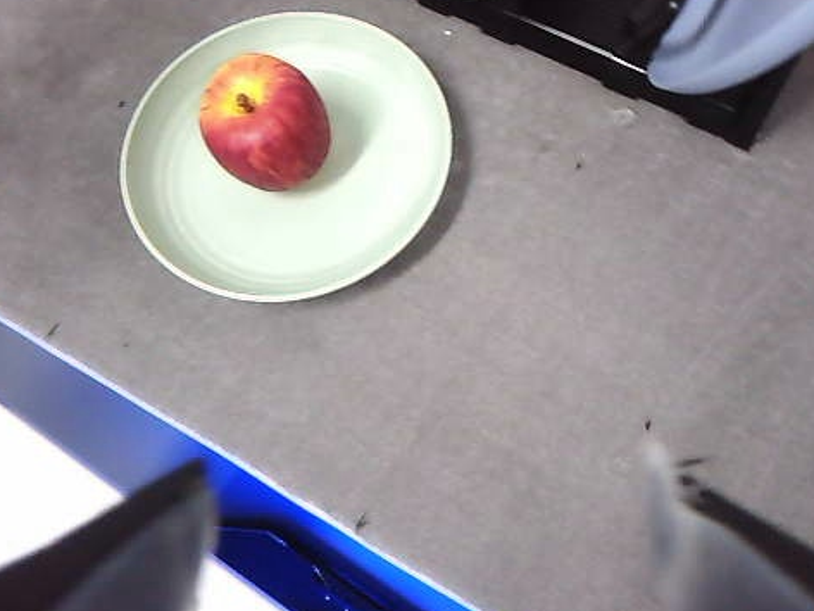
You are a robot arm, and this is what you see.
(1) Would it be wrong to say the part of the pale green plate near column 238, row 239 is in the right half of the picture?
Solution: Yes
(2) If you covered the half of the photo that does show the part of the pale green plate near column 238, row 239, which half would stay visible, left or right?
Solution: Right
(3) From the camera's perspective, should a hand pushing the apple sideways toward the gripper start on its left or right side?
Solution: Left
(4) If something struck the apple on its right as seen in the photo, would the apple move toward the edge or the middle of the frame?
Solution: The edge
